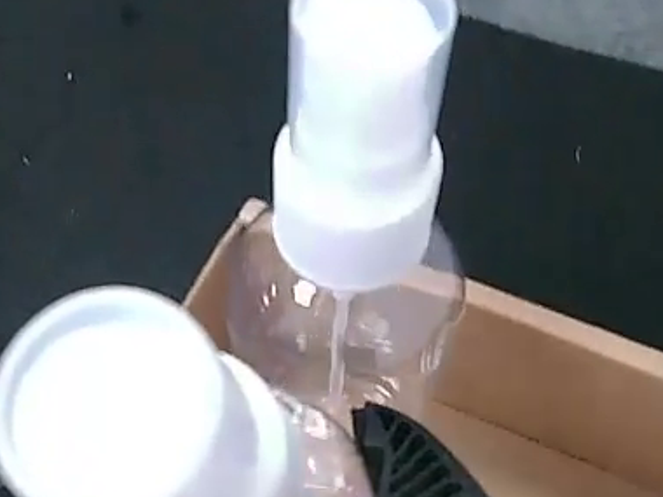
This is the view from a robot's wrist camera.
The point at column 459, row 145 has a depth from the camera of 264 mm.
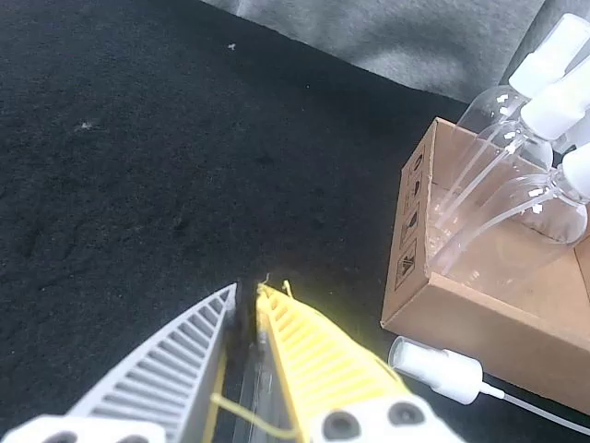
The point at column 538, row 88 has a depth from the camera of 244 mm.
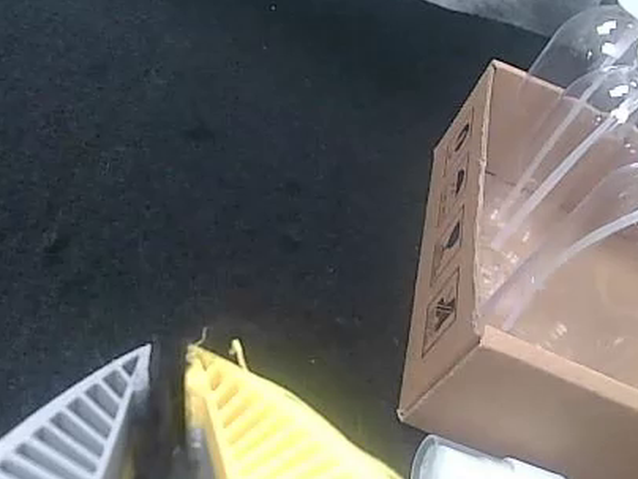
The point at column 540, row 358 has a depth from the camera of 212 mm.
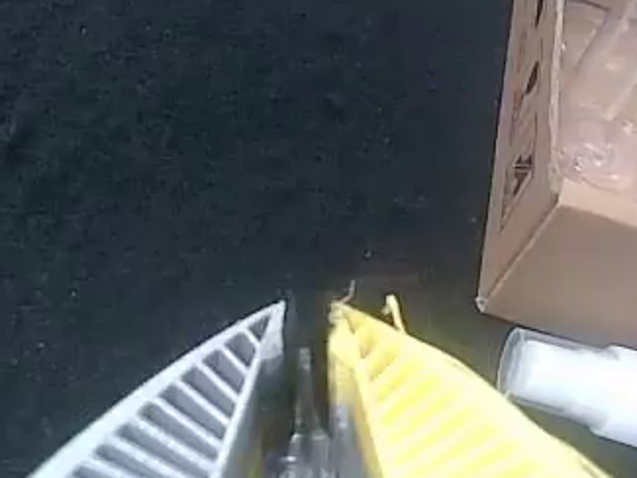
The point at column 449, row 424 has a depth from the camera of 107 mm.
